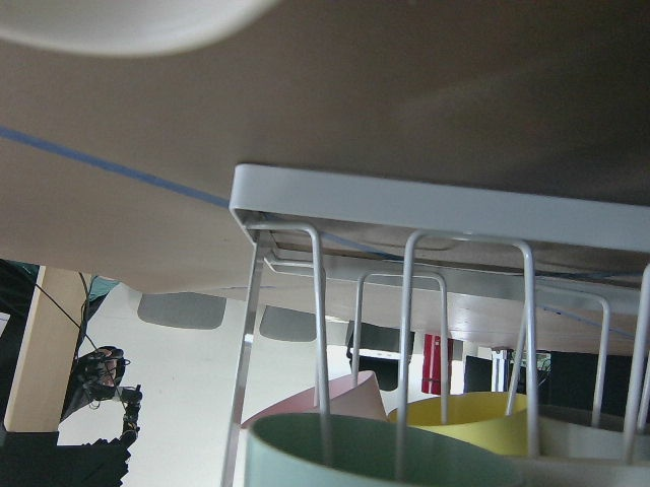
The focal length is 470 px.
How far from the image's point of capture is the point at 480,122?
107 mm

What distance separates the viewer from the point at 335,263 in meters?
0.268

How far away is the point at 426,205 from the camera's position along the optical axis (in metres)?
0.143

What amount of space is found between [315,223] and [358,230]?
2.2cm

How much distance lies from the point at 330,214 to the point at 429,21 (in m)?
0.073

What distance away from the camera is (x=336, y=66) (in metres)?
0.093

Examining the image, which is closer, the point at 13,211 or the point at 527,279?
the point at 527,279

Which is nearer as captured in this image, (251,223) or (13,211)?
(251,223)

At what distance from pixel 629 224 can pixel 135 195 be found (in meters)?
0.180

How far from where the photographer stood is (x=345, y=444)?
173 mm

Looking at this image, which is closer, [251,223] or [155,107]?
[155,107]

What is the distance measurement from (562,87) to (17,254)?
464mm

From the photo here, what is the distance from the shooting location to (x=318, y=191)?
0.144m

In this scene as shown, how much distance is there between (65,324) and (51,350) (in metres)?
0.062

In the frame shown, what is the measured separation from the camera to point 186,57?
9.5 cm

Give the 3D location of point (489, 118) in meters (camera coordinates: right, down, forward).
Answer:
(0.036, -0.028, 0.105)

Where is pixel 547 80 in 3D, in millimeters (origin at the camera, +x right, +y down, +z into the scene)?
(42, -31, 89)

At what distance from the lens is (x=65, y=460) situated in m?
1.023

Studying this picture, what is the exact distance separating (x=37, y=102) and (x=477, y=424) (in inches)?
8.31

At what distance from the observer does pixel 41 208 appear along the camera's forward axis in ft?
0.790

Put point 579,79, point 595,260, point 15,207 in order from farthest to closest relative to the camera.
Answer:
point 15,207
point 595,260
point 579,79

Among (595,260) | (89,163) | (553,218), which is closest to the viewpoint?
(553,218)

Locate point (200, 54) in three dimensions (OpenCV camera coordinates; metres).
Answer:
(-0.025, -0.038, 0.093)
